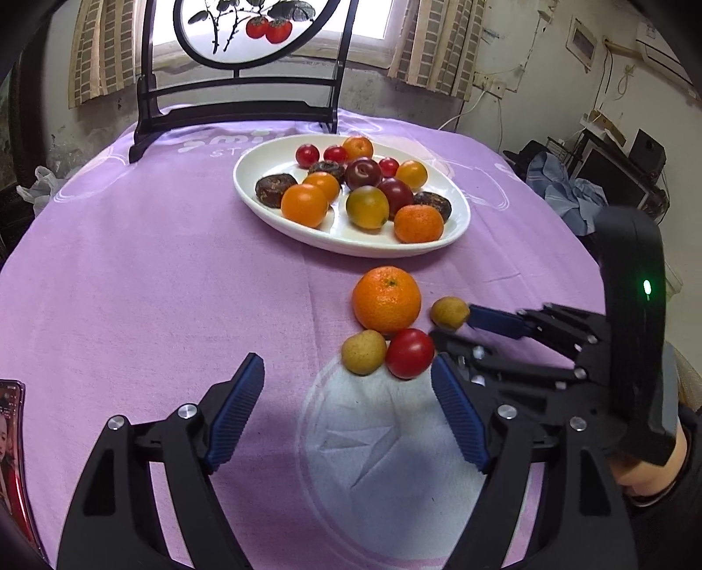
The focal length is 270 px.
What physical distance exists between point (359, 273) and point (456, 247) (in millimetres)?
122

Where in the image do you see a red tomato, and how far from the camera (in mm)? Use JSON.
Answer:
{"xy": [410, 352], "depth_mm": 151}

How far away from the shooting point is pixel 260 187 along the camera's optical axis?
0.760 feet

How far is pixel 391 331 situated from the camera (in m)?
0.16

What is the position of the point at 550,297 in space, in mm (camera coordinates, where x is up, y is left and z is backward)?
(-11, -235, -246)

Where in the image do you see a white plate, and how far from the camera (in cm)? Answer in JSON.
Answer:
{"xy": [280, 219], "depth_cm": 18.6}

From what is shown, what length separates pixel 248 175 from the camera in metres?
0.25

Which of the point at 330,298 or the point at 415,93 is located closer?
the point at 330,298

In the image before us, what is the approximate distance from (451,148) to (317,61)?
70.4cm

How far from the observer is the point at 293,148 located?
31.6 centimetres

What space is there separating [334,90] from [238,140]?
17.9 cm

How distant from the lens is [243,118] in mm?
373

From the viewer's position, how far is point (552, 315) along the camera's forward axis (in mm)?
155

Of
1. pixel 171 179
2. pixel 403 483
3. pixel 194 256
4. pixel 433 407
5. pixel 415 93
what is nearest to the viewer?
pixel 403 483

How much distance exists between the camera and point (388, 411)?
0.15 m

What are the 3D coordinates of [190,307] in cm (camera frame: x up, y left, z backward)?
(-1.3, 11.0, -16.7)

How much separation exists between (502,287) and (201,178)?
1.182 ft

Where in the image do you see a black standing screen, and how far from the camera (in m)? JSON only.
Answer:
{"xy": [236, 115], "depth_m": 0.366}

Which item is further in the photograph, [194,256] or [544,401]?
[194,256]

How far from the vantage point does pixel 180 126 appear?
347mm
